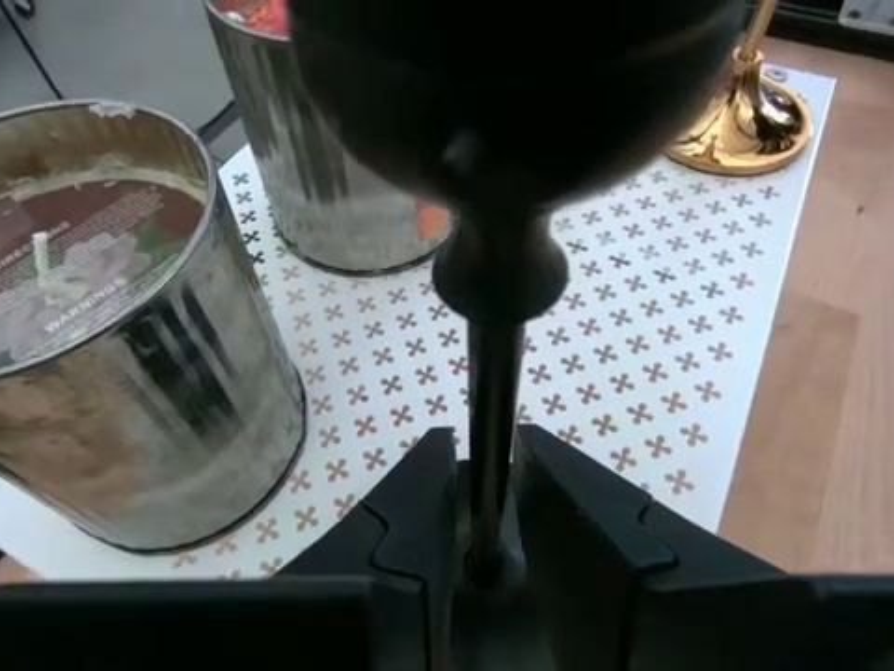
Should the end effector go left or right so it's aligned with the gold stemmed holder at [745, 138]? right
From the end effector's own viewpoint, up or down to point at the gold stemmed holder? up
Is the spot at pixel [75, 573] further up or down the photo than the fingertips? down
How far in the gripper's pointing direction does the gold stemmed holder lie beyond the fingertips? around 15 centimetres
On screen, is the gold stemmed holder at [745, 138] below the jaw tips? no
